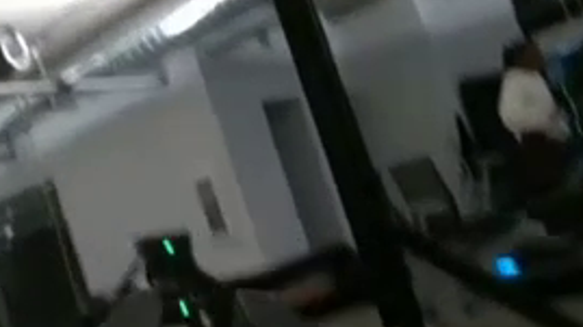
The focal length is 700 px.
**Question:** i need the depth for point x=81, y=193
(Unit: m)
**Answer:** Somewhere near 5.36 m.

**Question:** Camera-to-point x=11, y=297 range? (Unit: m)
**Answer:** 5.13 m.

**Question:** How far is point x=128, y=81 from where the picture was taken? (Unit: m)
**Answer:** It's roughly 5.43 m from the lens.

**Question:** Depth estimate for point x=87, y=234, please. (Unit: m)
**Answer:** Around 5.32 m.

